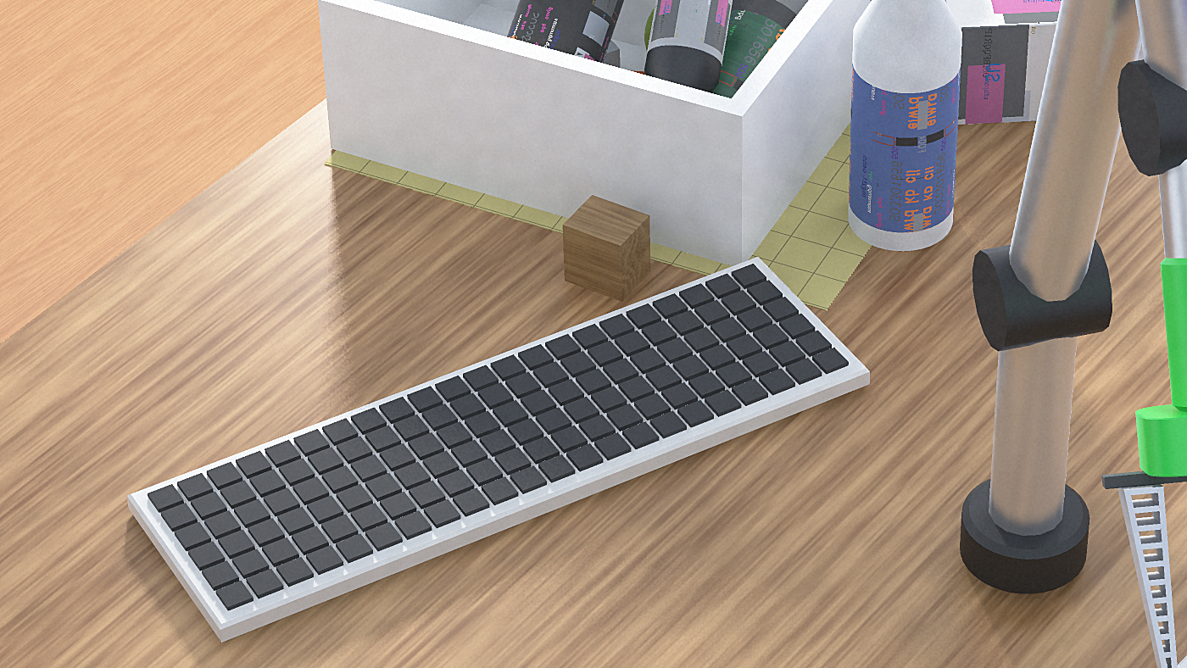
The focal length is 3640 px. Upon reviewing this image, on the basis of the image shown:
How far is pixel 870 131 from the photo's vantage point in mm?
2265

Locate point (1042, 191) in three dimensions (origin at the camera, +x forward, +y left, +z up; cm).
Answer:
(188.0, -23.2, 7.4)

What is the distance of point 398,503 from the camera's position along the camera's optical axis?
211.8 centimetres

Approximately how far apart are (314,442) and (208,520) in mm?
88

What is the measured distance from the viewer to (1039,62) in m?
2.38

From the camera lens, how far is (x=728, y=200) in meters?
2.27

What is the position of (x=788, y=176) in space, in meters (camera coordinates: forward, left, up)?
(2.337, -0.125, 0.101)

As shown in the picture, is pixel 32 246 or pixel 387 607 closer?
pixel 387 607

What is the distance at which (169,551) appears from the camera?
209.7 cm

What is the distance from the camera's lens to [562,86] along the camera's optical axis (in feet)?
7.49

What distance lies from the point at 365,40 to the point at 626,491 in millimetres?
377

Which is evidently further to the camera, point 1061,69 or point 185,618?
point 185,618

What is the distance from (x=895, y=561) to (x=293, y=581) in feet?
1.14

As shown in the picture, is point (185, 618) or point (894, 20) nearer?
point (185, 618)

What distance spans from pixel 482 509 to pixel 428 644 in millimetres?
100

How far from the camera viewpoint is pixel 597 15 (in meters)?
2.34

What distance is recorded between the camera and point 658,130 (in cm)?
226.7
